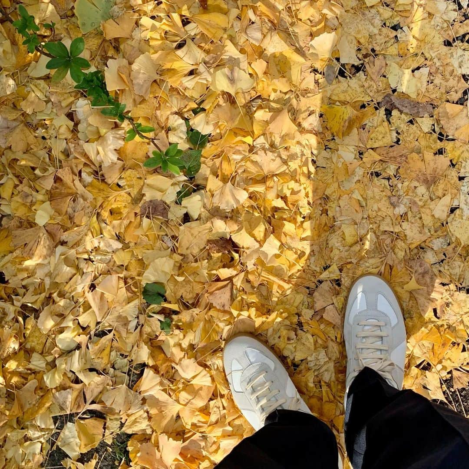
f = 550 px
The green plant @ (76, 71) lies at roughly 0.94m from the camera.
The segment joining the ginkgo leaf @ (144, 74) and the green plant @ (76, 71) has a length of 0.11m.
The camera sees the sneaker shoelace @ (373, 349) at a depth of 1.01m.
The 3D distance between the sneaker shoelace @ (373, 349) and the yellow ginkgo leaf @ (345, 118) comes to 0.42m.
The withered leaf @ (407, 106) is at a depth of 1.00m.
